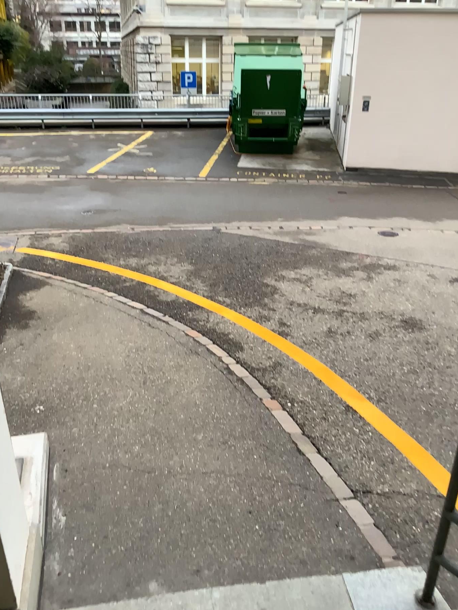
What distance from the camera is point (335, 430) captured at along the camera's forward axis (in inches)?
141

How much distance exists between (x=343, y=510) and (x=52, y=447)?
1728 mm

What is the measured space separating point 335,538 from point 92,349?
2.54m

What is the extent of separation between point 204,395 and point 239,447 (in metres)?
0.65

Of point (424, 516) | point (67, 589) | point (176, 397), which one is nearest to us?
point (67, 589)

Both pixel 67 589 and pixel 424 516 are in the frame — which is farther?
pixel 424 516

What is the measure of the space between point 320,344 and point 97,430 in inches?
82.1

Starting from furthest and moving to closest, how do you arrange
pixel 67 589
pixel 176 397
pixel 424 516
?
pixel 176 397 > pixel 424 516 > pixel 67 589

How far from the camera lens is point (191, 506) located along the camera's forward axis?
9.56 feet

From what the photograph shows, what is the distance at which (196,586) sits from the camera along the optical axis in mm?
2453

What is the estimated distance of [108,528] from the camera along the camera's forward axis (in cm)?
275

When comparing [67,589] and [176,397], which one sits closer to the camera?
[67,589]

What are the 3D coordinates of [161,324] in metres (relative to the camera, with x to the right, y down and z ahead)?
(-0.62, 0.18, 4.93)

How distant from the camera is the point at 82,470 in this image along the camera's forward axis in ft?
10.3

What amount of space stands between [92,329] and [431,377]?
287 centimetres

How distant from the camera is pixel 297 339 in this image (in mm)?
4750

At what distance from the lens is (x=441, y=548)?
2.15 m

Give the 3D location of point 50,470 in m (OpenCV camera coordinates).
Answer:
(-1.02, 0.94, 3.08)

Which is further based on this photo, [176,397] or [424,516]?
[176,397]

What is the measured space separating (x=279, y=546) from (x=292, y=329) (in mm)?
2469

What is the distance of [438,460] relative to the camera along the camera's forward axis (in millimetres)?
3322

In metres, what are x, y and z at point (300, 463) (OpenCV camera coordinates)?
(0.43, 0.95, 3.24)

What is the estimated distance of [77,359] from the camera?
4297mm
